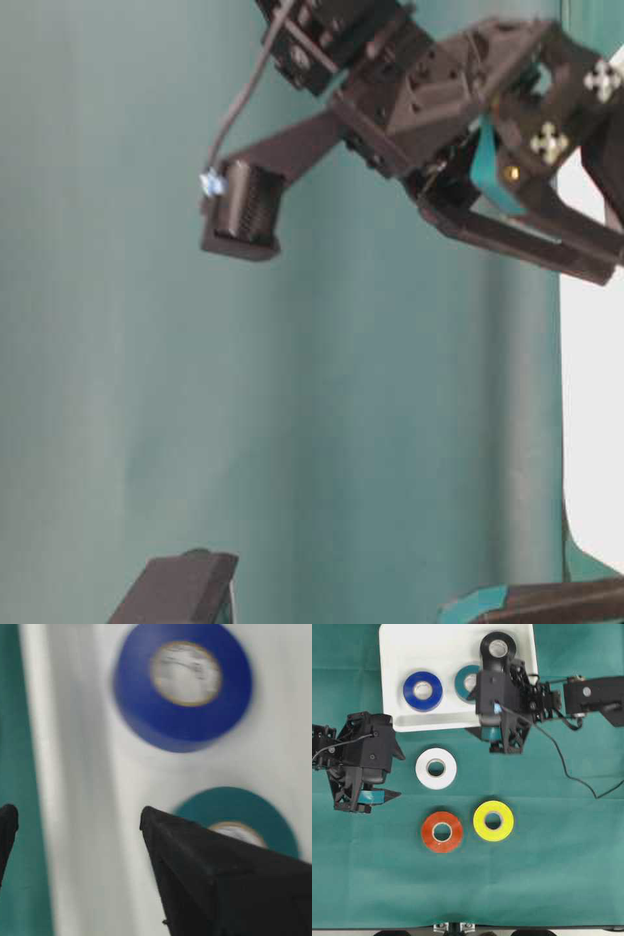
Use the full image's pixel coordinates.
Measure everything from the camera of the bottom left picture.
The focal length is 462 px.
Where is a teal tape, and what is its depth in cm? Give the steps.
Position in the image: (239, 816)
Endpoints: (191, 796), (293, 831)
Apparent size = sqrt((293 - 191)^2 + (831 - 796)^2) = 108 px
True size: about 5.7 cm
Distance = focal length * true size / apparent size = 462 * 5.7 / 108 = 24.4 cm
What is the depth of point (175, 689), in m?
0.257
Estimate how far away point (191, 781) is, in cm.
25.3
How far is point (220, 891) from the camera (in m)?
0.089
